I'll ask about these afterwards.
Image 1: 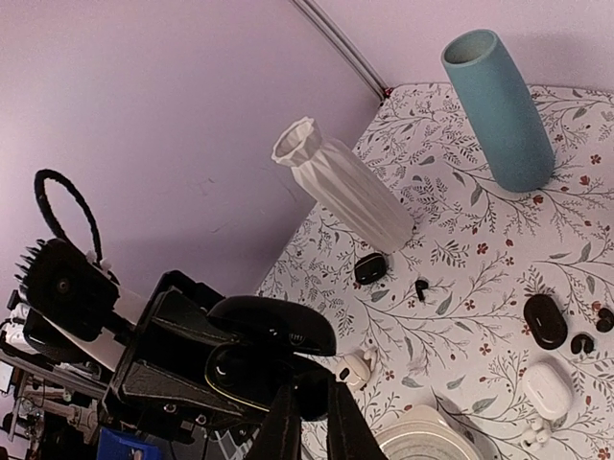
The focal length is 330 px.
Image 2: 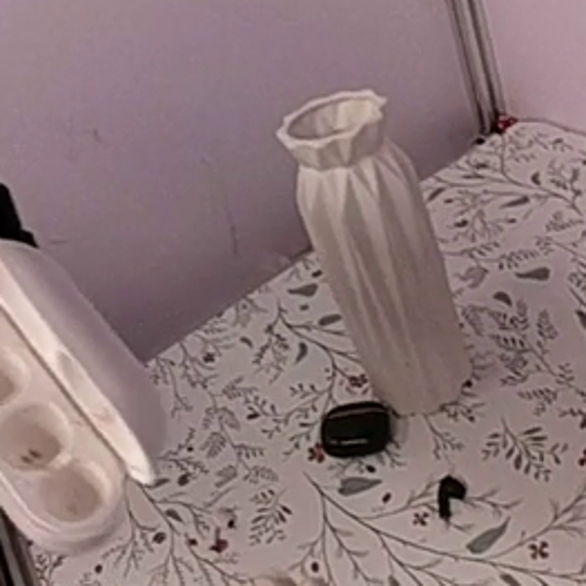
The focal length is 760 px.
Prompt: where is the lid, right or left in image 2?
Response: left

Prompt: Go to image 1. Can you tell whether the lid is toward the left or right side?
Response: right

